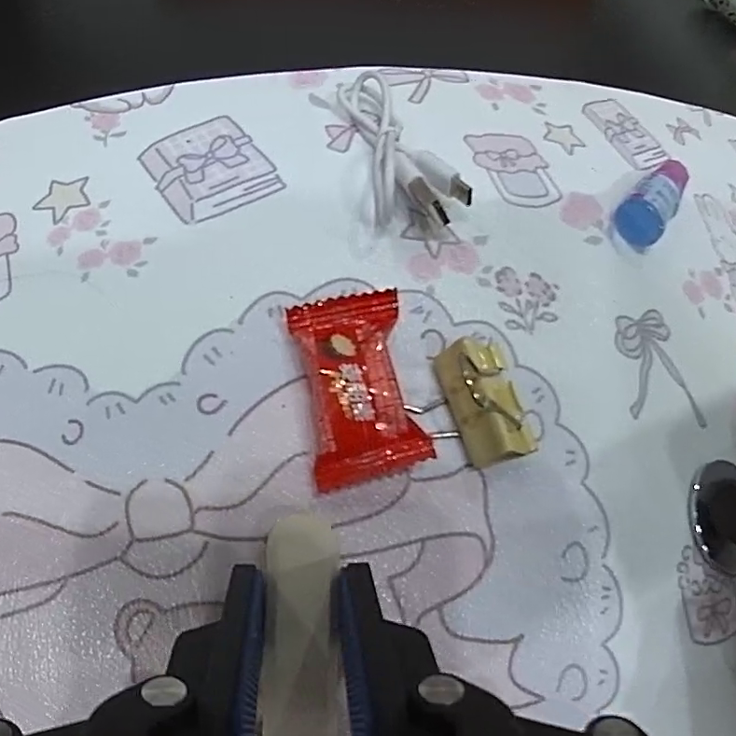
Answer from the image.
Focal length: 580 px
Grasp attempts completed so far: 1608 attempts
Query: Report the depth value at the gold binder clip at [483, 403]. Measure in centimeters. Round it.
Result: 13 centimetres
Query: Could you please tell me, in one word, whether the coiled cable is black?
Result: White
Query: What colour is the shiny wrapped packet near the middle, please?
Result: Bright red
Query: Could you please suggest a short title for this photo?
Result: Small items on a patterned tabletop
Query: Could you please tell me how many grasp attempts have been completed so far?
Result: So far, 1608 grasp attempts have been completed.
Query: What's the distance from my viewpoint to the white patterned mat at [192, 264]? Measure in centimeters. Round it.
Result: 15 centimetres
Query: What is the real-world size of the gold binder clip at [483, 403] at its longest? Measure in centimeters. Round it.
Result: 3 centimetres
